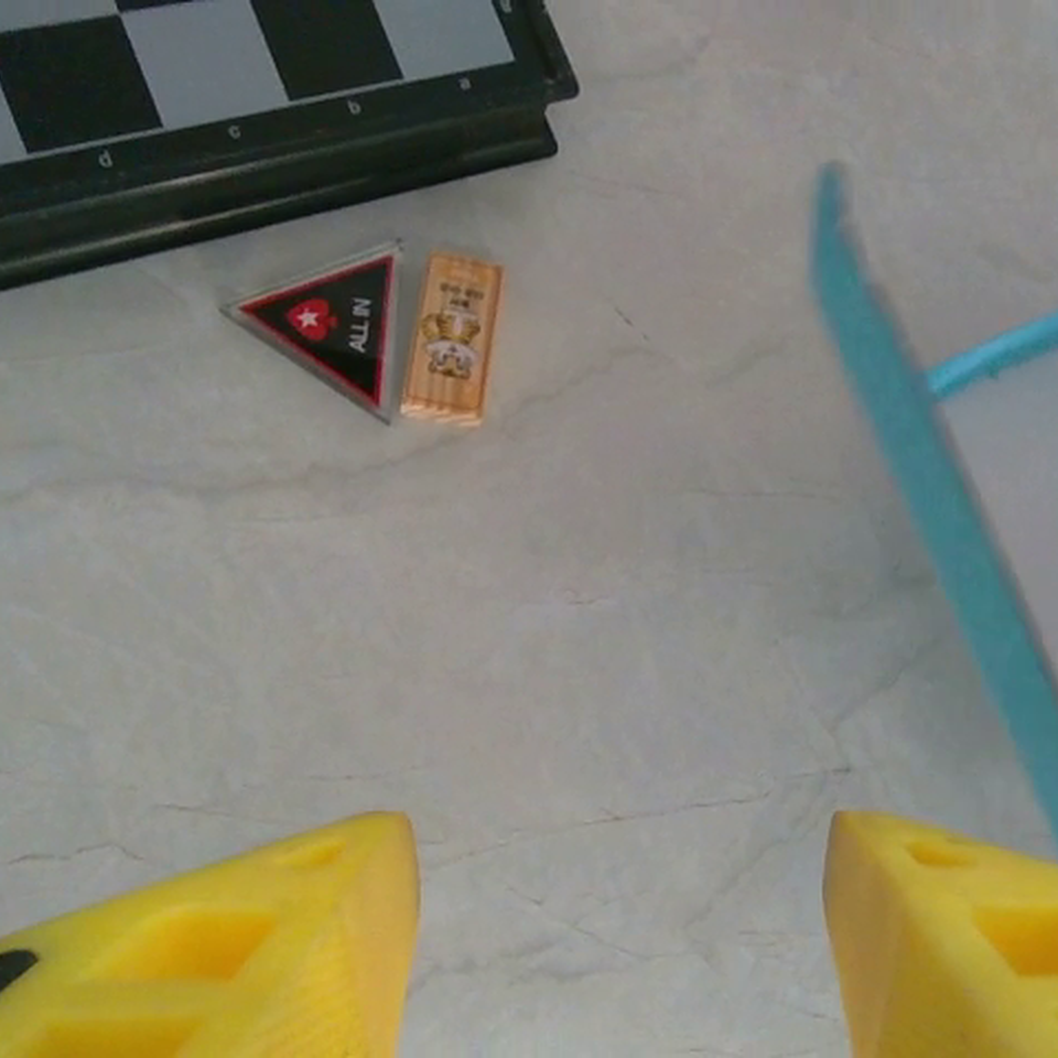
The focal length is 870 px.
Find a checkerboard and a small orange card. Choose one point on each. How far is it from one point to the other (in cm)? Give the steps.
Checkerboard: at (210, 100), depth ≈ 27.6 cm
Small orange card: at (452, 336), depth ≈ 31.3 cm
Difference across the image ≈ 9.9 cm
Depth difference = 31.3 - 27.6 = 3.7 cm
Straight-line distance = √(difference across the image² + depth difference²) = √(9.9² + 3.7²) = 10.6 cm
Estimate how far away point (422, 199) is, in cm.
33.3
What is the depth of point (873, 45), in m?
0.40
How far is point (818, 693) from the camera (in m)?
0.35
